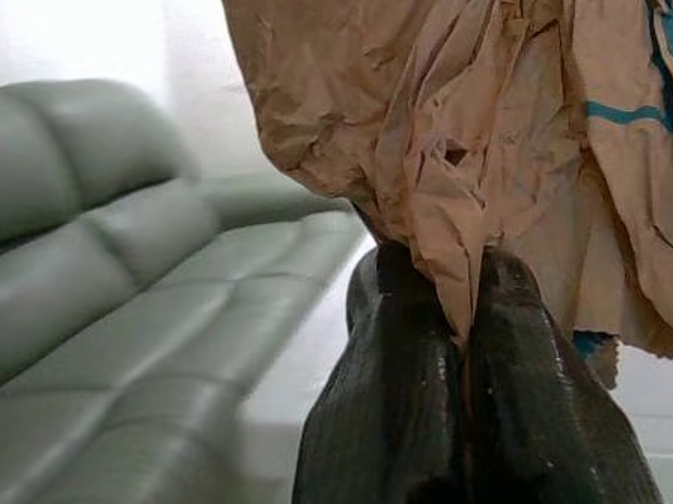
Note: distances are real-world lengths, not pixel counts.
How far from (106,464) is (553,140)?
36.78 inches

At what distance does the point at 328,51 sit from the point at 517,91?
0.136ft

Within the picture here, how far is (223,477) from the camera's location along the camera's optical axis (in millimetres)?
999

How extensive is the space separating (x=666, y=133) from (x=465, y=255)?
0.077m

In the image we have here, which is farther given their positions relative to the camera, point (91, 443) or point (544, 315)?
point (91, 443)

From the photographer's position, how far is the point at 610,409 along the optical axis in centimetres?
6.2

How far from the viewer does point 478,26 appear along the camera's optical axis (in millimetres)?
95

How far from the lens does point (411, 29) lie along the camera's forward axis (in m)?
0.096

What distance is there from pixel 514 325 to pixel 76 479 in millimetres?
973

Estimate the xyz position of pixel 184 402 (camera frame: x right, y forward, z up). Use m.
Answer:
(-0.244, 1.031, -0.245)

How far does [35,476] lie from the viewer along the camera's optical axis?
95.5 centimetres

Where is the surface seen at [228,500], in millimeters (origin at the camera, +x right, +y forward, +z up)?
(-172, 1023, -401)

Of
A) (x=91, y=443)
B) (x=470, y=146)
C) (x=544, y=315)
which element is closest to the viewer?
(x=544, y=315)

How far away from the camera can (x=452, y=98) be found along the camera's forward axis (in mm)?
96

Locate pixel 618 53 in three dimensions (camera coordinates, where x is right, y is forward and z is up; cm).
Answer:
(6.1, 12.6, 4.3)

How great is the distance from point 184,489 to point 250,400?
515mm

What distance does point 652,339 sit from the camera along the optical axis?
0.117 metres

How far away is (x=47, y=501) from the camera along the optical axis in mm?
887

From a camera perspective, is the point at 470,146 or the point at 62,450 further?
the point at 62,450

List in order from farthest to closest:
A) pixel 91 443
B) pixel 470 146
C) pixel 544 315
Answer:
pixel 91 443 > pixel 470 146 > pixel 544 315

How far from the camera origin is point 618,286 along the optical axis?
4.56 inches

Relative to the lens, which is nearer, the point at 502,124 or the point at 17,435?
the point at 502,124

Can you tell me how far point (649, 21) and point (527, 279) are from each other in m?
0.097
